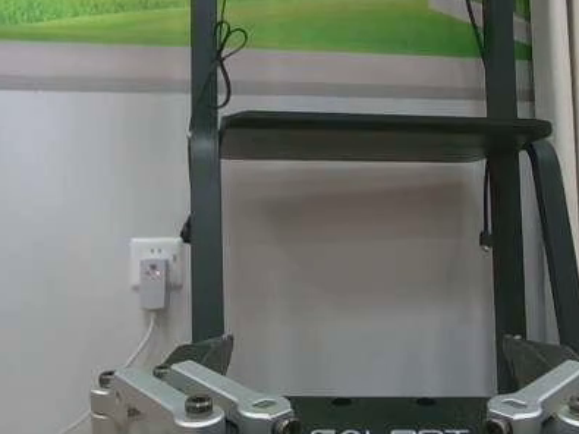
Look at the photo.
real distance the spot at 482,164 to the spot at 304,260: 39.8 cm
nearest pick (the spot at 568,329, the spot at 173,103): the spot at 568,329
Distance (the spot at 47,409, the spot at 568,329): 83.8 cm
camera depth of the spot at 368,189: 106.7 cm
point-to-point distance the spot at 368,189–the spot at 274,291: 25.5 cm
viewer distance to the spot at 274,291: 104.0 cm
